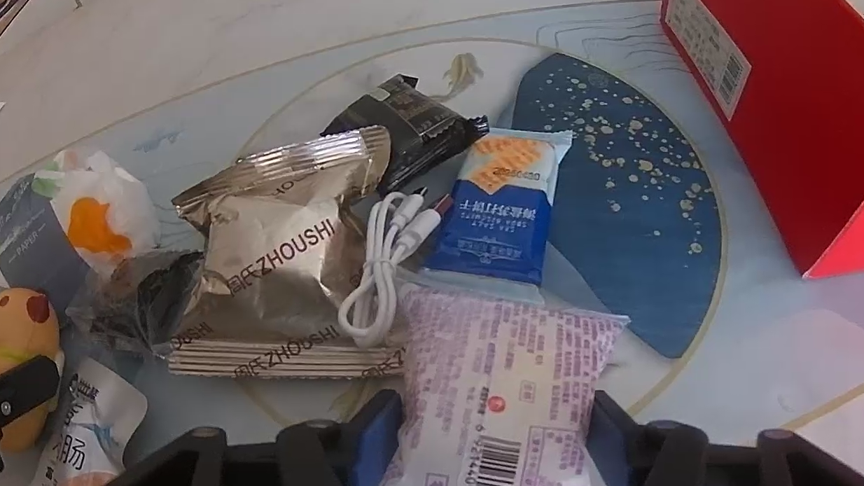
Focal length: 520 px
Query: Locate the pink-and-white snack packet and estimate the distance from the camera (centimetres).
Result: (507, 383), 13.1 centimeters
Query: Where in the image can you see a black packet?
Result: (412, 124)
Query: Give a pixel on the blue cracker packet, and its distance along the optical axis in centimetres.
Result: (503, 215), 21.0 centimeters
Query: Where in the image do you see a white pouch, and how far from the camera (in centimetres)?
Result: (83, 446), 15.8 centimeters
